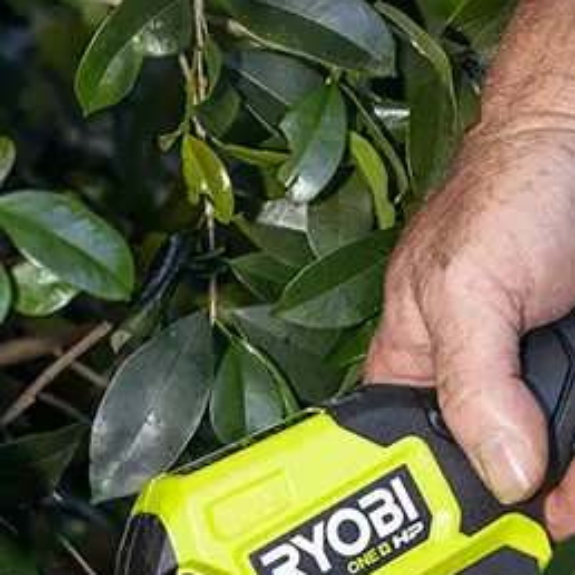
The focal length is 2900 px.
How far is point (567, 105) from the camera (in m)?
1.020
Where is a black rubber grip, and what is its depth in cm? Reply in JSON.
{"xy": [562, 386], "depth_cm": 95.2}
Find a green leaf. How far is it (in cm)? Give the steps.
Location: (152, 408)
Edges: (99, 500), (203, 315)
Size in pixels = sqrt((203 - 99)**2 + (500 - 315)**2) = 212 px
Actual size ~ 7.1 cm
Depth = focal length * actual size / size in pixels = 2900 * 7.1 / 212 = 97.1 cm
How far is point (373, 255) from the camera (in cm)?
98.6
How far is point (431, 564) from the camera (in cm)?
92.7
